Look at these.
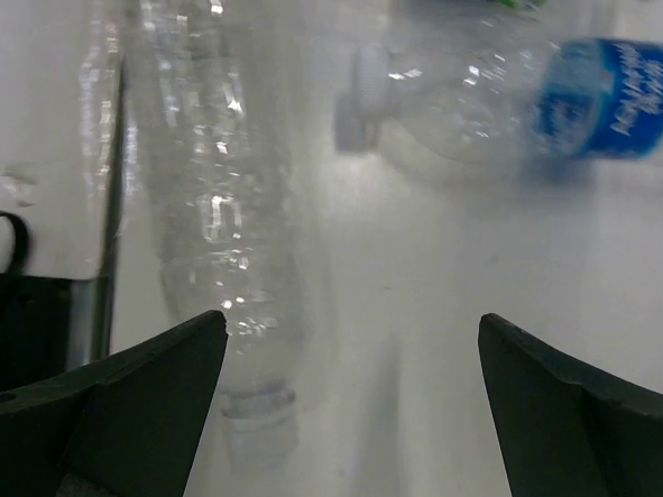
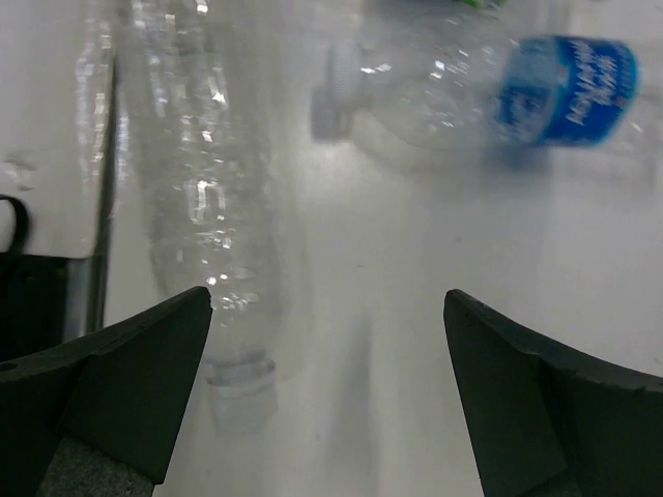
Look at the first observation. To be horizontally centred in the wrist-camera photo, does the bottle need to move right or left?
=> Left
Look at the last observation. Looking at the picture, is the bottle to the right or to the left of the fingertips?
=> Right
